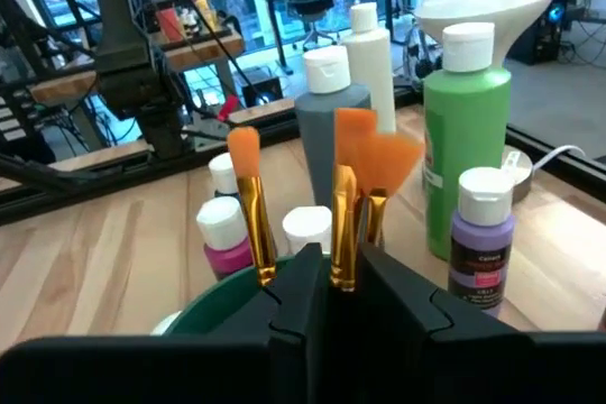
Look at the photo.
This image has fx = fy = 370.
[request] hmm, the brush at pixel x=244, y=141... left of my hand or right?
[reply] Left.
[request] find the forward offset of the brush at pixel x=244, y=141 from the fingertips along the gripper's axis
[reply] ~21 mm.
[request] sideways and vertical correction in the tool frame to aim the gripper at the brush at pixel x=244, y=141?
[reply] 32 mm left; 31 mm up.
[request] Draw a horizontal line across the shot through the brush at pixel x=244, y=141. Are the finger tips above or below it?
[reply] Below.
